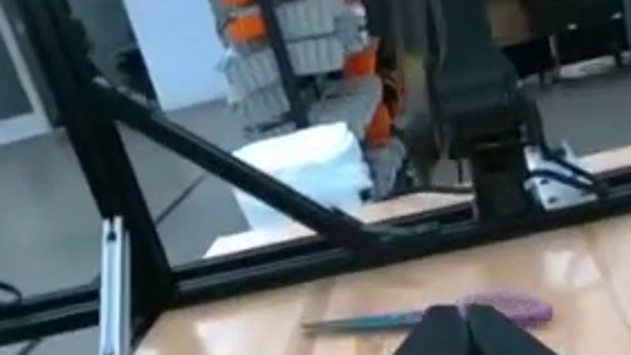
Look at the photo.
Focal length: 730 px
[request] Could you check which is nearer to the camera, the spot at (x=77, y=322) or the spot at (x=578, y=295)?
[reply] spot at (x=578, y=295)
[request] Identify the one closer to the camera: the spot at (x=456, y=158) or the spot at (x=194, y=234).
[reply] spot at (x=456, y=158)
[request] Say which is more distant from the camera: the spot at (x=358, y=252) or the spot at (x=263, y=5).
[reply] spot at (x=263, y=5)
